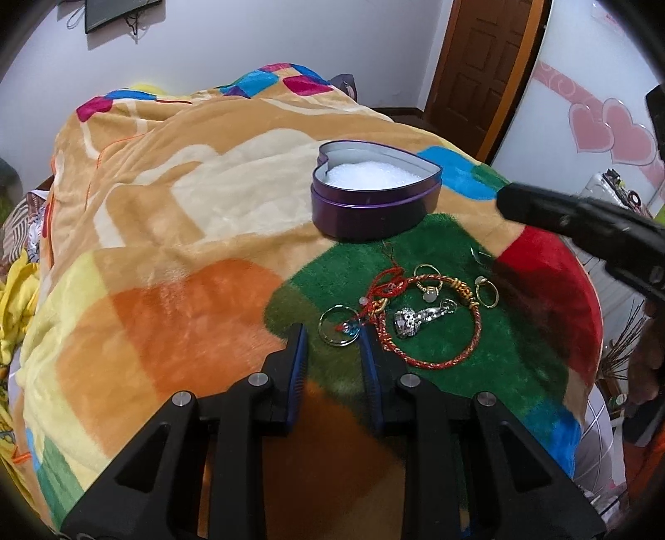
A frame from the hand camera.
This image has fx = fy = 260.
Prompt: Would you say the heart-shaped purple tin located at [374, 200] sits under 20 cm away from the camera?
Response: yes

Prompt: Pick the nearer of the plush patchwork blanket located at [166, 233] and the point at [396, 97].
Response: the plush patchwork blanket located at [166, 233]

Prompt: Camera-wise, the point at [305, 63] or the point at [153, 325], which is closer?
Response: the point at [153, 325]

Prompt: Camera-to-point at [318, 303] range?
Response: around 13.6 cm

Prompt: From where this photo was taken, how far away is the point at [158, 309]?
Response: around 11.1 cm

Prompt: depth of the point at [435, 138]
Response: around 28.7 cm

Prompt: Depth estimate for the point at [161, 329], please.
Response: around 9.8 cm

